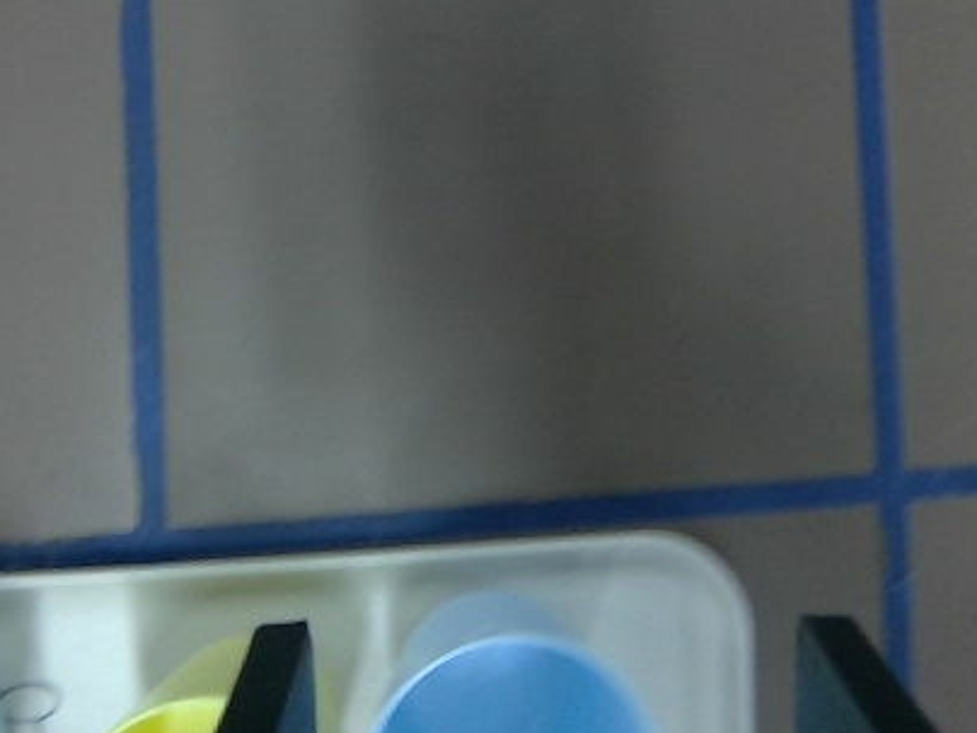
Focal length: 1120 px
**Question:** What is the depth gap between the gripper fingertips and the bright yellow IKEA cup at (177, 719), along the approach direction only?
**Answer:** About 13.6 cm

**Question:** What would it take, sideways and vertically, for the arm to point at the bright yellow IKEA cup at (177, 719)?
**Answer:** Left by 9.1 cm; down by 8.1 cm

